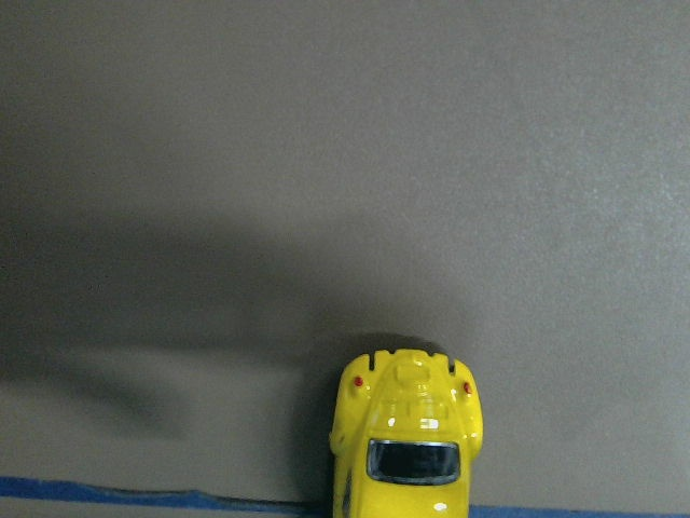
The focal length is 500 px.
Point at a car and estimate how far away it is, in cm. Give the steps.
Position in the image: (405, 436)
Edges: (330, 433), (482, 433)
Apparent size = 482 − 330 = 152 px
True size ≈ 4.4 cm
Depth = focal length × true size ÷ apparent size = 500 × 4.4 ÷ 152 = 14.5 cm
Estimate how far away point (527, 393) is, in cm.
17.0
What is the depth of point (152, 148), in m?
0.14
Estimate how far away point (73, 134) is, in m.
0.14
